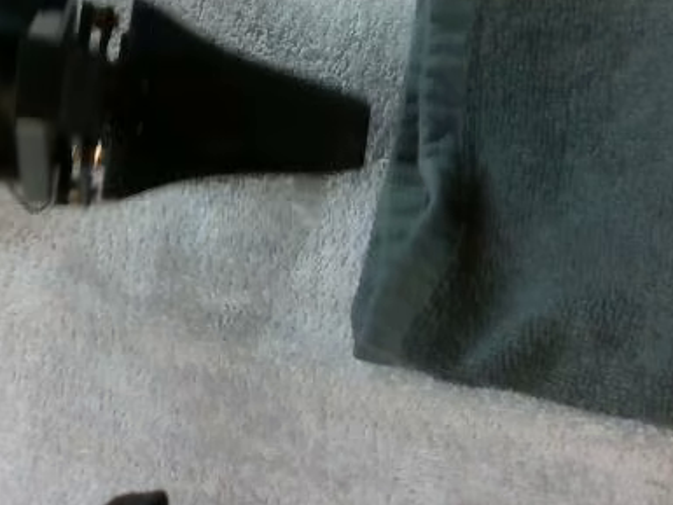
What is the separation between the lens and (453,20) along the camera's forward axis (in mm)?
343

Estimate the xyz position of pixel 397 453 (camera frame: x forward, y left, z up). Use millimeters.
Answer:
(350, -20, -66)

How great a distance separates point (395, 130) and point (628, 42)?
3.28 inches

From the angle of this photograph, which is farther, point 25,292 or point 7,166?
point 25,292

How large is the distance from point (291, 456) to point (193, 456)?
4.4 centimetres

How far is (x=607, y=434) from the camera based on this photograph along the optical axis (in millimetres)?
310

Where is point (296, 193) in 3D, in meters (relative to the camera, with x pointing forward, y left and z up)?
(0.380, 0.014, 0.021)

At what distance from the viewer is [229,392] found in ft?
1.280

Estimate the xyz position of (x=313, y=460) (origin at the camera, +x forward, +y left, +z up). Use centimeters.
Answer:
(36.8, 0.8, -7.1)

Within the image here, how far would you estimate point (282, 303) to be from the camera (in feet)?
1.247

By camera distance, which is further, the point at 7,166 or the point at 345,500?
the point at 345,500

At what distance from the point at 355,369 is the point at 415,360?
29 millimetres

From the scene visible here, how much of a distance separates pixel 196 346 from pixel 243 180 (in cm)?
6.4

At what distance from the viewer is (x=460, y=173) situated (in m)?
0.332

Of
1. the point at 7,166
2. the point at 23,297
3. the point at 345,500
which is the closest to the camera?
the point at 7,166

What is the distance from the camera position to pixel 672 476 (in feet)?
0.983

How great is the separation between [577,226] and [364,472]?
0.111 metres

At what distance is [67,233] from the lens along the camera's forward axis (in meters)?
0.442

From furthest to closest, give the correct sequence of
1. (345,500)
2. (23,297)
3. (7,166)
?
(23,297), (345,500), (7,166)

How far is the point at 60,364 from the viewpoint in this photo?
17.24 inches

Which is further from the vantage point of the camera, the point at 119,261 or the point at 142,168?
the point at 119,261

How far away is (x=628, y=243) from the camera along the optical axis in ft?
0.993
